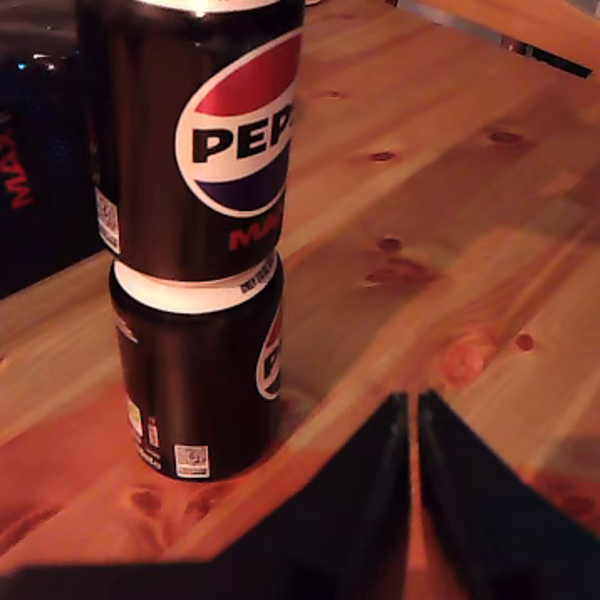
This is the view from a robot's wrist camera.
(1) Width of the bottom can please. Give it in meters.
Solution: 0.059
